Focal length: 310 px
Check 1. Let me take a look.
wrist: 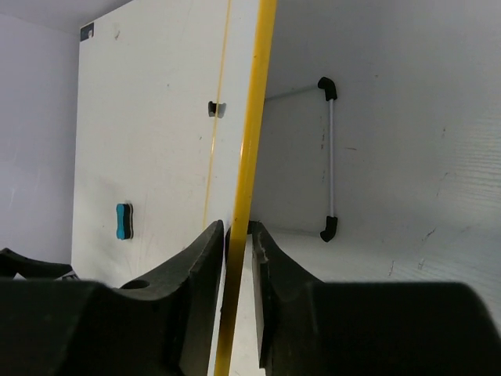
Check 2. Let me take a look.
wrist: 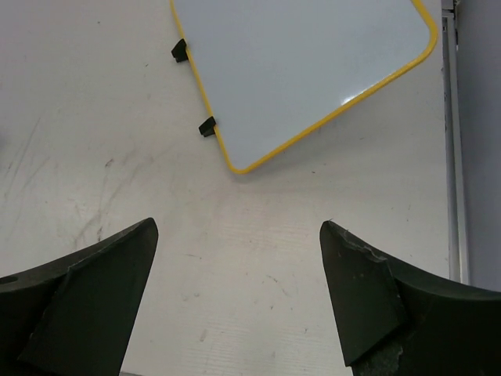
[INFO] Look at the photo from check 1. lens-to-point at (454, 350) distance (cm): 3
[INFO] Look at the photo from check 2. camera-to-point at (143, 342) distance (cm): 39
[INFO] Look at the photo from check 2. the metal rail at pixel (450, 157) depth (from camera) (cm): 46
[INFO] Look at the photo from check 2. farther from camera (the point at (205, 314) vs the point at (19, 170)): point at (19, 170)
